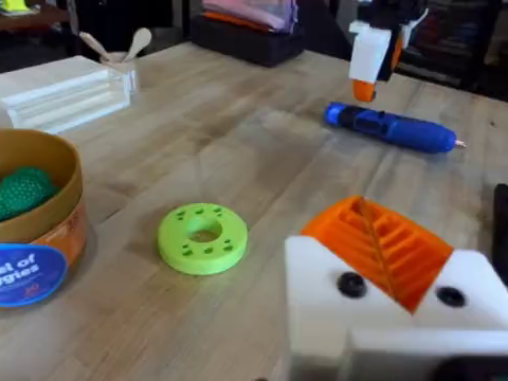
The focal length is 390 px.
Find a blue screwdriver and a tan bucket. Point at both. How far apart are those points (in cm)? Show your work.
Blue screwdriver: pixel (391, 123), depth ≈ 60.0 cm
Tan bucket: pixel (3, 269), depth ≈ 27.3 cm
Offset across the image ≈ 41.5 cm
Depth offset = 60.0 − 27.3 = 32.7 cm
Distance = √(offset across the image² + depth offset²) = √(41.5² + 32.7²) = 52.8 cm
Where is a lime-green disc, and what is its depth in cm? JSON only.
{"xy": [203, 237], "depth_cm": 39.4}
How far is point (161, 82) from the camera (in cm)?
73.0
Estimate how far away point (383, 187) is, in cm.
51.6
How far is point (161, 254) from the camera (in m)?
0.366
